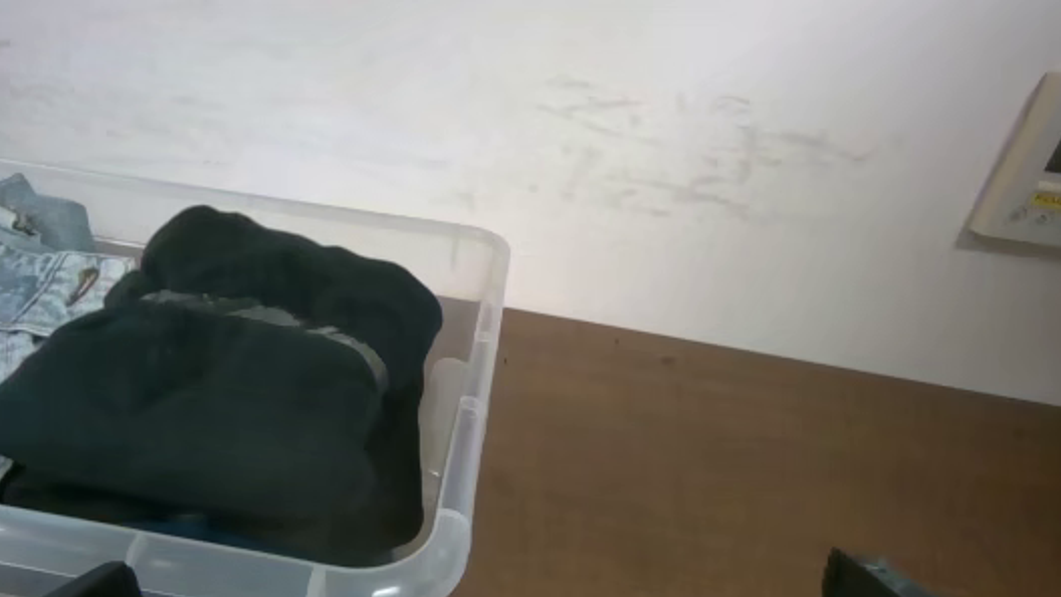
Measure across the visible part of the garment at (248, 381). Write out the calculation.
True size ≈ 12.6 cm
Edges: (44, 344), (417, 412)
Size in pixels = √((417 − 44)² + (412 − 344)²) = 379 px
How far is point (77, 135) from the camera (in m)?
0.625
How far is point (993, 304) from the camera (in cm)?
57.1
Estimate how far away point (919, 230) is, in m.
0.553
